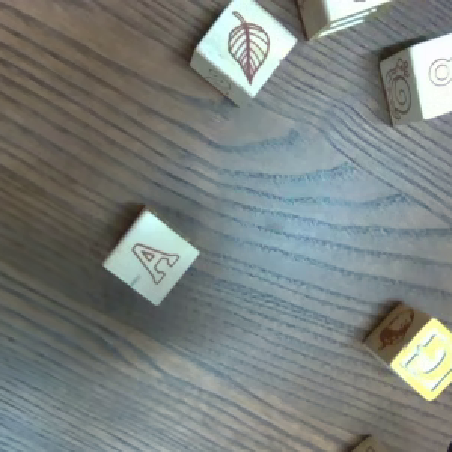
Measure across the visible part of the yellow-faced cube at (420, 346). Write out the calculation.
Actual size ≈ 3.0 cm
Edges: (397, 373), (442, 324)
Size in pixels = √((442 − 397)² + (373 − 324)²) = 67 px
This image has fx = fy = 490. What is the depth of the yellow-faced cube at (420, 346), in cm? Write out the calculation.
Distance = focal length × actual size / size in pixels = 490 × 3.0 / 67 = 21.9 cm
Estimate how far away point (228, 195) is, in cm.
23.4
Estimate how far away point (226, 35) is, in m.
0.192
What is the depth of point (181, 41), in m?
0.220
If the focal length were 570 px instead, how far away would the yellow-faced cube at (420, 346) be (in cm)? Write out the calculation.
Distance = focal length × actual size / size in pixels = 570 × 3.0 / 67 = 25.5 cm
